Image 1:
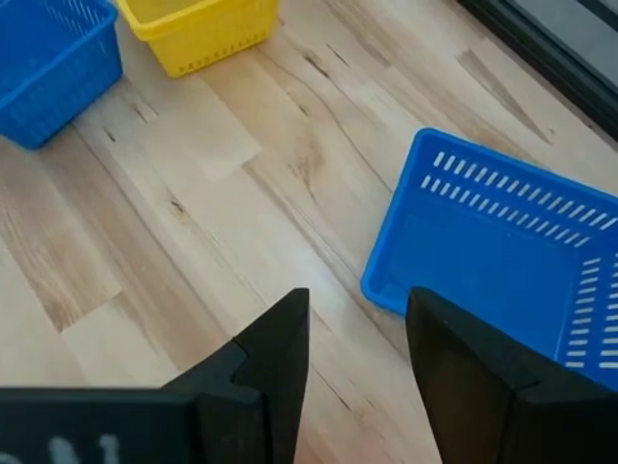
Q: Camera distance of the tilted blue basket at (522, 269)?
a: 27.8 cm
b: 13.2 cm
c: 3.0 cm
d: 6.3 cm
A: a
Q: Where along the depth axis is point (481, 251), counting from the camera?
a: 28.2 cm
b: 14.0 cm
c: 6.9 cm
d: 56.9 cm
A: a
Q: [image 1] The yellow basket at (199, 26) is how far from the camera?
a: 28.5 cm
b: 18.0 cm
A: a
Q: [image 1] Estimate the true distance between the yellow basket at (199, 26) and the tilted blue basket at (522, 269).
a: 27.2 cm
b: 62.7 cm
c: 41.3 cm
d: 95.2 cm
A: a
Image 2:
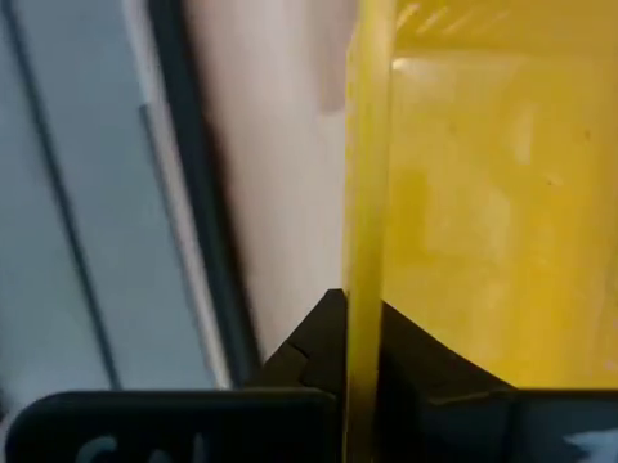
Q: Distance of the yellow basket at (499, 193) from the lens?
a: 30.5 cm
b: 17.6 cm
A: b
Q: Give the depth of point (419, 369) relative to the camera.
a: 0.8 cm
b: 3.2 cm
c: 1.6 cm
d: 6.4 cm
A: d
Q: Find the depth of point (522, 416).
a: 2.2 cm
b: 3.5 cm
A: b
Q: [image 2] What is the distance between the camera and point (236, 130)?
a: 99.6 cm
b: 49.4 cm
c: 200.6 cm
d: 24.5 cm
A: d
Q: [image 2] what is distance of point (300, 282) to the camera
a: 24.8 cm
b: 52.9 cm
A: a
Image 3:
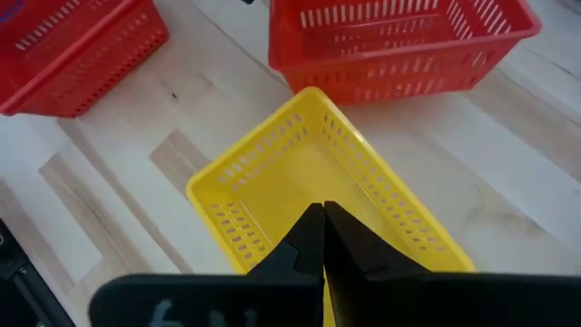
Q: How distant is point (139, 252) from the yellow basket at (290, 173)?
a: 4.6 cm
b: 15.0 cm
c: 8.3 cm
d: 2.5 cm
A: b
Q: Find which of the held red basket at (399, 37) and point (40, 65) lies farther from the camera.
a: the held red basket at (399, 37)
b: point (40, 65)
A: b
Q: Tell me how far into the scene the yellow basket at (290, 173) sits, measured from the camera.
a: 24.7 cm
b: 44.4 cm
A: a
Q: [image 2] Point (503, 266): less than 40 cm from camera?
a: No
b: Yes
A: b
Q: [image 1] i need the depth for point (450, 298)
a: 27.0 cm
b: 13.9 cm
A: a
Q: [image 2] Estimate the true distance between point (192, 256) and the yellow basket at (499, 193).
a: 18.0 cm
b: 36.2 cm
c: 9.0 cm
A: a
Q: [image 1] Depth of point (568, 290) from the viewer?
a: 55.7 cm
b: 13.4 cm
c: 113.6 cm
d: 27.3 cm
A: d
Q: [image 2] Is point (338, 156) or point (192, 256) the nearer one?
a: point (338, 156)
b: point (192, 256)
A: a
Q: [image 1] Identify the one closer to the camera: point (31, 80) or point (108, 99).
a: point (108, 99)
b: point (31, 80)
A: b
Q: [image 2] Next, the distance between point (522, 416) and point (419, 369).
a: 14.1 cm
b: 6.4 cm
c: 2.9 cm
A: c
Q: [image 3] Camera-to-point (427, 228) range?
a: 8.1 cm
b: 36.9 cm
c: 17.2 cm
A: c
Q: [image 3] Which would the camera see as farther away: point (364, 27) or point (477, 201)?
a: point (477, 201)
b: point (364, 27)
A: b
